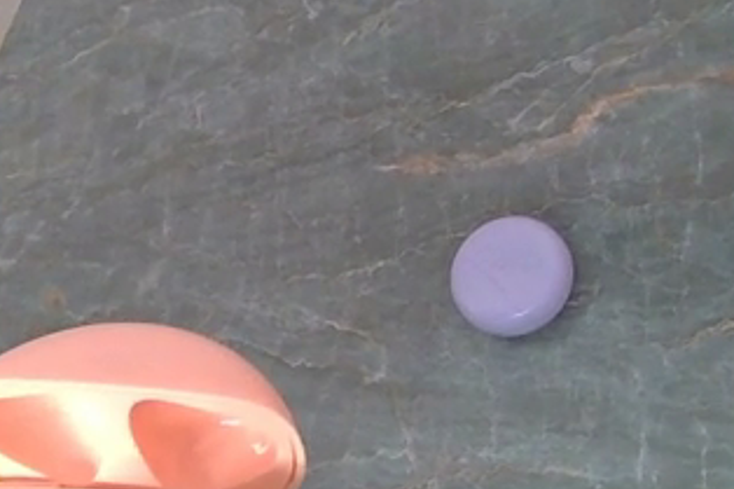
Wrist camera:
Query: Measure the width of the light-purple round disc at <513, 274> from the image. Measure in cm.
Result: About 4.8 centimeters across.
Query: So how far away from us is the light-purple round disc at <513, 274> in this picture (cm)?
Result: The depth is 36.1 centimeters.
